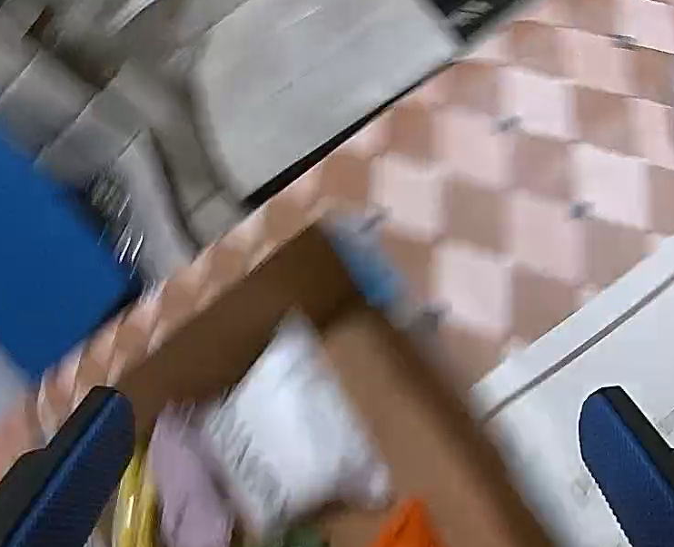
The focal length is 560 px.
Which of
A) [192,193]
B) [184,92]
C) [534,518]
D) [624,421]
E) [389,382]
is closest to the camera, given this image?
[624,421]

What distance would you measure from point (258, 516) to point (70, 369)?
0.916 ft

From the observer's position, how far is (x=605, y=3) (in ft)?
1.259

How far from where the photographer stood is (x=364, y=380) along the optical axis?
387mm

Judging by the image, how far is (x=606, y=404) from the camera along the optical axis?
0.100 meters

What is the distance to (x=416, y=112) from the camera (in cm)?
42.7

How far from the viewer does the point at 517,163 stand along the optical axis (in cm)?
38.6

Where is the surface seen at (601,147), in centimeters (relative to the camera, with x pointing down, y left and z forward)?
(-8.9, -19.2, 36.3)

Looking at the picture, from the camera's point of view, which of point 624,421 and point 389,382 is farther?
point 389,382

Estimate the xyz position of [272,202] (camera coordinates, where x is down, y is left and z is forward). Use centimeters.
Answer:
(-5.9, 5.4, 45.9)

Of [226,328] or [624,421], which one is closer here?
[624,421]

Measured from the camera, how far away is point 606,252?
34.7cm

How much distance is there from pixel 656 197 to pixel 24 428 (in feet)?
2.086

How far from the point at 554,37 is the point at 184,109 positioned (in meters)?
0.879

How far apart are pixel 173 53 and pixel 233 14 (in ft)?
0.461

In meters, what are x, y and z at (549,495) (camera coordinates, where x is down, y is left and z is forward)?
(0.148, -0.136, 0.325)

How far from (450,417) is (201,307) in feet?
0.576

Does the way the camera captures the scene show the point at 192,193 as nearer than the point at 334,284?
No

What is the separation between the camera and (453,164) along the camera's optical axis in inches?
15.95

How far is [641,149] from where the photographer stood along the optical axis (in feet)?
1.149

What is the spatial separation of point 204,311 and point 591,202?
0.888 ft

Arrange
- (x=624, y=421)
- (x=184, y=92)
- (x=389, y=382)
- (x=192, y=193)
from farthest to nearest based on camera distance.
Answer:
(x=192, y=193) > (x=184, y=92) > (x=389, y=382) > (x=624, y=421)

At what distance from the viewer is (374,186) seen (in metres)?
0.426
